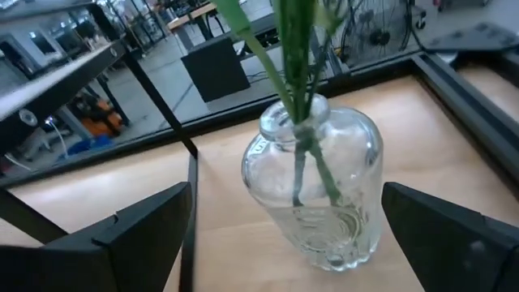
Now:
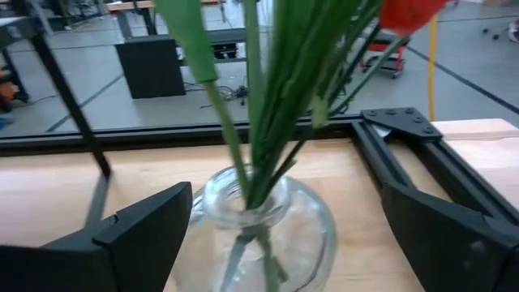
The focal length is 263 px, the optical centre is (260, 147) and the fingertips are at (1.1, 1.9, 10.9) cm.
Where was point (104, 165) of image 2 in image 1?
[192, 148]
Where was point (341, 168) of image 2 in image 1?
[405, 105]
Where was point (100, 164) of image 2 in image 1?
[188, 148]
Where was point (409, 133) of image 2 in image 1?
[482, 50]
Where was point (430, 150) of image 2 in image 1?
[511, 61]
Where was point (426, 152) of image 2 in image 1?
[508, 64]
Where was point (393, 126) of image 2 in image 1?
[461, 48]
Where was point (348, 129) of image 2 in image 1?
[409, 66]
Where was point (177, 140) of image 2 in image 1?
[244, 116]
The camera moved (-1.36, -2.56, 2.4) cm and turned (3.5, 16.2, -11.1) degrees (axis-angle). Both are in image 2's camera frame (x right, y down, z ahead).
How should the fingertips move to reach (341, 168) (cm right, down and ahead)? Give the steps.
In image 1: (405, 105)
Lens distortion: small
Corrected for the turn = (405, 105) rotated by (-3.5, -16.2, 11.1) degrees = (322, 144)
Parallax in y = 144 - 168 = -24 px
Pixels from centre = 144 - 147 = -3 px
Depth = (focal length · move down - pixels from centre · move ahead) / parallax = (263 · (-2.56) - (-3) · 2.4) / (-24) = (-673.28 - (-7.2)) / (-24) = -666.08 / (-24) = 27.8 cm
Right of the camera = (x - centre x) · depth / focal length = (341 - 260) · 27.8 / 263 = 8.6 cm
Down from the camera = (y - centre y) · depth / focal length = (168 - 147) · 27.8 / 263 = 2.2 cm
Offset = (right, down, depth) - fingertips = (8.6, 2.2, 27.8) - (1.1, 1.9, 10.9) = (7.5, 0.3, 16.9) cm
Between the fingers? no
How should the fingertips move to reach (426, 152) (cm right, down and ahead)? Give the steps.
In image 1: (508, 64)
Lens distortion: small
Corrected for the turn = (508, 64) rotated by (-3.5, -16.2, 11.1) degrees = (400, 128)
Parallax in x = 400 - 426 = -26 px
Pixels from centre = 400 - 260 = 140 px
Depth = (focal length · move right - pixels from centre · move ahead) / parallax = (263 · (-1.36) - 140 · 2.4) / (-26) = (-357.68 - 336) / (-26) = -693.68 / (-26) = 26.7 cm
Right of the camera ≈ 17.0 cm
Down from the camera ≈ 0.4 cm
Offset = (right, down, depth) - fingertips = (17.0, 0.4, 26.7) - (1.1, 1.9, 10.9) = (15.9, -1.5, 15.8) cm
Between the fingers? no
